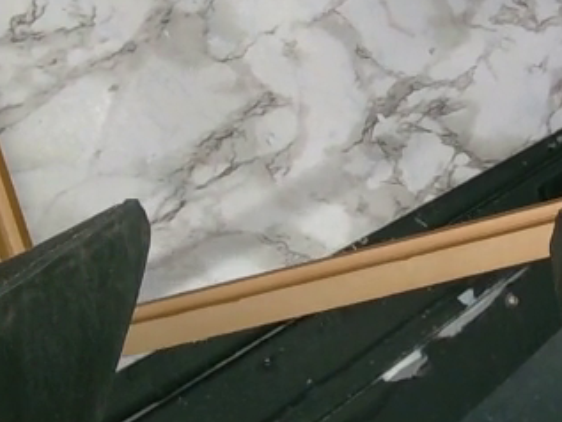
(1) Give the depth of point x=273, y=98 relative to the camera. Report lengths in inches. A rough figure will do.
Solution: about 19 inches
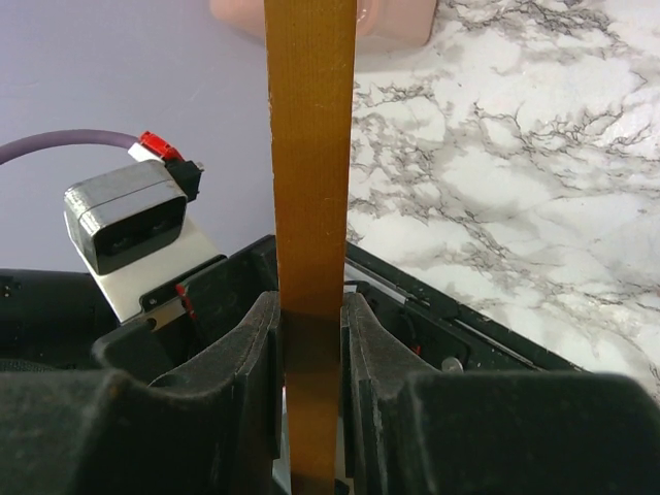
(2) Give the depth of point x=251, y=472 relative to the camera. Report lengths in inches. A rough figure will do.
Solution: about 3 inches
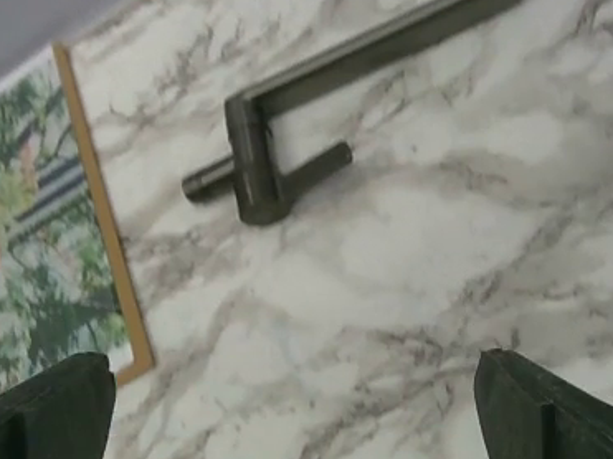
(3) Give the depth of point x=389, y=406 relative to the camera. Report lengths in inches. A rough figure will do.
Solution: about 13 inches
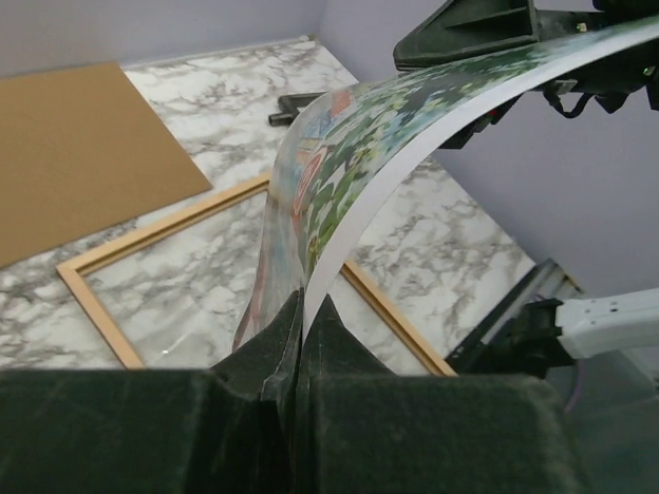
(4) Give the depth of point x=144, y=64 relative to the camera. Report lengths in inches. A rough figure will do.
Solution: about 29 inches
